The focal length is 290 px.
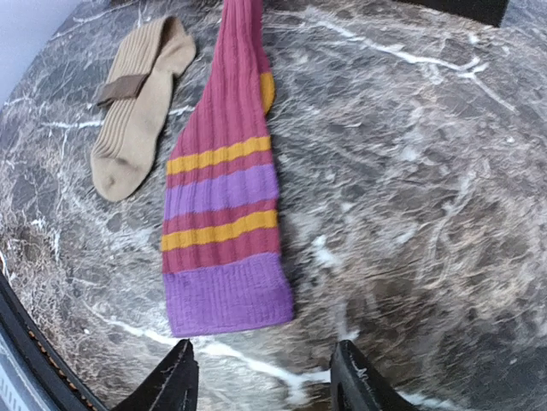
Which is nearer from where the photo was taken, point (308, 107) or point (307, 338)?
point (307, 338)

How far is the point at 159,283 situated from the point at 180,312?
0.097 ft

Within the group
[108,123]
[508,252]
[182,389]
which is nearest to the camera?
[182,389]

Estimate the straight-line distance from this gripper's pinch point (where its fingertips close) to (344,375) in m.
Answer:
0.028

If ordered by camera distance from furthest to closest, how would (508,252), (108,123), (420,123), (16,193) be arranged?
(16,193) > (108,123) > (420,123) > (508,252)

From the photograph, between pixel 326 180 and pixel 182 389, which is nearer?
pixel 182 389

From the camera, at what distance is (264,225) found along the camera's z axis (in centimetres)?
16.3

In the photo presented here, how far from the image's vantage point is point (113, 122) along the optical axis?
237 millimetres

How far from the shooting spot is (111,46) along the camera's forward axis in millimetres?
306

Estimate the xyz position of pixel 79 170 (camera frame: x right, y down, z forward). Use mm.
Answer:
(-178, -34, 240)

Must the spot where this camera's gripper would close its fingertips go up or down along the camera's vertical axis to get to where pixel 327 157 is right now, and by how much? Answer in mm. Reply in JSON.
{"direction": "up", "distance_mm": 82}

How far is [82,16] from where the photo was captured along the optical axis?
1.317 feet

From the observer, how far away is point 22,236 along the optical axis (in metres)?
0.241

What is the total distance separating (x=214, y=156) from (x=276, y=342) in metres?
0.121

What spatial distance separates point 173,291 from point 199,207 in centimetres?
5.4

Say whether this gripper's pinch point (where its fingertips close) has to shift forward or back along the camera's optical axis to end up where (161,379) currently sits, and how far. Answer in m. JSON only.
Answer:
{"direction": "back", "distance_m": 0.027}

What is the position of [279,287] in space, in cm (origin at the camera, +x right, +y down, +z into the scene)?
(0.8, 4.3, 15.1)

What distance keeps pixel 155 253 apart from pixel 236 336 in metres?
0.078

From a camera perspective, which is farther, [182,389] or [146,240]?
[146,240]

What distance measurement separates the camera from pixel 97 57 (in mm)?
308

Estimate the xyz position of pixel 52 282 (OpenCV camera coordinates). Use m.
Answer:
(-0.189, 0.068, 0.208)

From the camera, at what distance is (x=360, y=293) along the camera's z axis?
0.145m

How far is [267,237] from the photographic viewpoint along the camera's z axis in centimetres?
16.0

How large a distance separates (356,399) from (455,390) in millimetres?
93

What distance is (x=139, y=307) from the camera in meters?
0.177

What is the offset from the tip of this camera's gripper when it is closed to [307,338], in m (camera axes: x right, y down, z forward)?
(0.022, 0.019, 0.051)

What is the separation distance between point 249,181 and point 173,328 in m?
0.100
